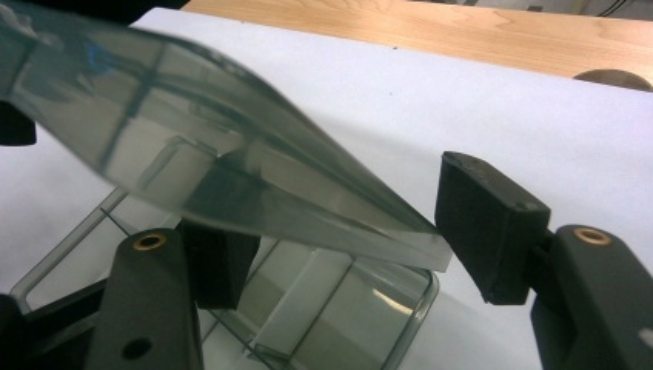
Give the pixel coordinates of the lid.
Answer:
(191, 145)

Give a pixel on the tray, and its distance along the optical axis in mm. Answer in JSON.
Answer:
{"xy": [347, 307], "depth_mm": 174}

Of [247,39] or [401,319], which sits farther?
[247,39]

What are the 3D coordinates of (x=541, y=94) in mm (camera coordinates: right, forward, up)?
(142, 219, 59)

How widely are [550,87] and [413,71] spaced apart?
94 mm

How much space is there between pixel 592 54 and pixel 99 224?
1.214 feet

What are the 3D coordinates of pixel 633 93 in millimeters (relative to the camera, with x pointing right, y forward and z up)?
(186, 201, 55)

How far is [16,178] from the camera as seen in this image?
0.33 meters

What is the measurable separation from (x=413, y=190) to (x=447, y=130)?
0.170ft

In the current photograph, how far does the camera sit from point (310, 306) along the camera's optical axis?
0.539 feet

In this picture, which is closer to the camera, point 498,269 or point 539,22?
point 498,269

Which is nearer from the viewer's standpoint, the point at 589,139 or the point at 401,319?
the point at 401,319

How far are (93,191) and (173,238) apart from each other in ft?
0.89

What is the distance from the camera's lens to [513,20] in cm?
29.8

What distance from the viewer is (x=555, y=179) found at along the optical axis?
0.603ft

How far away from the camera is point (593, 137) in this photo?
0.19 m

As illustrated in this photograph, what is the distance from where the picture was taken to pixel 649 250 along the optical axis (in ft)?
0.50

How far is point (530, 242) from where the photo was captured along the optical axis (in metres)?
0.08

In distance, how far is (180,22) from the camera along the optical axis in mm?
442
